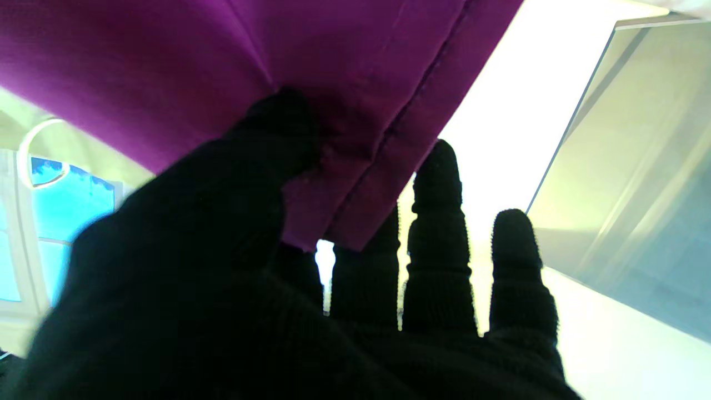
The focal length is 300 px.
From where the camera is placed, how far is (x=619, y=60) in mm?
432

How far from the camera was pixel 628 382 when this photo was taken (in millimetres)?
510

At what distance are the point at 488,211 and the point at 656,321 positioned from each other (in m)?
0.30

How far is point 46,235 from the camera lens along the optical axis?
0.72 m

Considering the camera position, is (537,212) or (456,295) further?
(537,212)

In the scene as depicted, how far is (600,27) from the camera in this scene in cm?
43.0

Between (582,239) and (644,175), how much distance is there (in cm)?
13.2

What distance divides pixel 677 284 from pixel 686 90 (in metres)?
0.29

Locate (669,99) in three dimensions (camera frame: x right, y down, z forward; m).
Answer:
(0.436, -0.134, 0.416)

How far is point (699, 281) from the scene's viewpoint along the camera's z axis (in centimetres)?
43.8

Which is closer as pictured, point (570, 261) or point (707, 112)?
point (707, 112)

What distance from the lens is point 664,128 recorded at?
429mm

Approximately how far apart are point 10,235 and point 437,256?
3.593ft

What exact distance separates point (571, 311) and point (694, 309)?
162mm

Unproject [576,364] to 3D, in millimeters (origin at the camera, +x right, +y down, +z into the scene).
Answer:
(406, 314, 557)

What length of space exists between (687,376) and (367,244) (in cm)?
67.3

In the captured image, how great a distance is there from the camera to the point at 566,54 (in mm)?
457

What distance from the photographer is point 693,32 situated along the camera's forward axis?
1.253 ft

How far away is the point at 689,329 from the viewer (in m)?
0.45

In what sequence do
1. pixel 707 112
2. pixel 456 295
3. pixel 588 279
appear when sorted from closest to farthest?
pixel 456 295, pixel 707 112, pixel 588 279

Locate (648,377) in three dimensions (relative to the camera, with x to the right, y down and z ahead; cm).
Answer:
(48.1, 30.3, 49.3)

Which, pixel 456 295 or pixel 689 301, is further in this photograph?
pixel 689 301

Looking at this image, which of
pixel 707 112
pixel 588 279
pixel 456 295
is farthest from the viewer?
pixel 588 279
